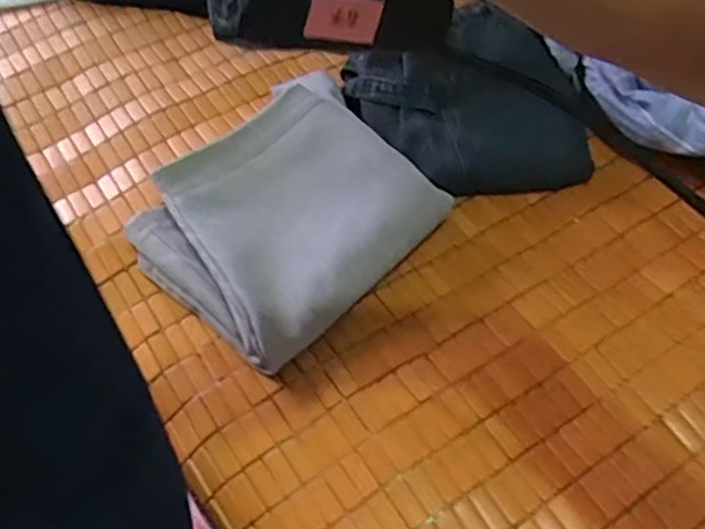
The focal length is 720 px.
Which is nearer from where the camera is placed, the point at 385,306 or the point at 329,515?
the point at 329,515

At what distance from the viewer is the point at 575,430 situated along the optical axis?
0.571m

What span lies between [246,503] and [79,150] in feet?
1.321

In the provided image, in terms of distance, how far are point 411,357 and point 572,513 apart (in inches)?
6.75

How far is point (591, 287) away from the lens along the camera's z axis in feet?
2.158

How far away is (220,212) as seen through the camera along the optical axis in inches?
24.65

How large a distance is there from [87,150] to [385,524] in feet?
1.549

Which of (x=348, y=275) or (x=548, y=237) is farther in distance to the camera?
(x=548, y=237)

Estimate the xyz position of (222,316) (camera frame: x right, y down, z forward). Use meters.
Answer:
(-0.107, 0.043, 0.591)

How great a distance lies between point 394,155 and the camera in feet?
2.153

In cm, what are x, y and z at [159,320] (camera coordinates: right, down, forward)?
(-17.1, 4.9, 63.3)

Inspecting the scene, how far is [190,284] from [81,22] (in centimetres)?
39.9

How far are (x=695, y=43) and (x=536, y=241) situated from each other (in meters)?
0.467

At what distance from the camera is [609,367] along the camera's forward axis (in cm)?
60.6

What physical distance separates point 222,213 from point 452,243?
21.6 centimetres

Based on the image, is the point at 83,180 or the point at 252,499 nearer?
the point at 252,499

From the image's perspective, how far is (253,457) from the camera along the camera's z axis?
56.1cm

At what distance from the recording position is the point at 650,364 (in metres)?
0.608

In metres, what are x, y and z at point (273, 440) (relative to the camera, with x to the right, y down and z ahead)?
(-0.062, 0.139, 0.566)

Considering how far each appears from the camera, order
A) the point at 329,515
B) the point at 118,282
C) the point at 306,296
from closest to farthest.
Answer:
the point at 329,515 → the point at 306,296 → the point at 118,282

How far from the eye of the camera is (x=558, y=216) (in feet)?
2.324

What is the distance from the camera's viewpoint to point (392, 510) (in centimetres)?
52.8

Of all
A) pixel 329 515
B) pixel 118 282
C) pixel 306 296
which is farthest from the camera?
pixel 118 282
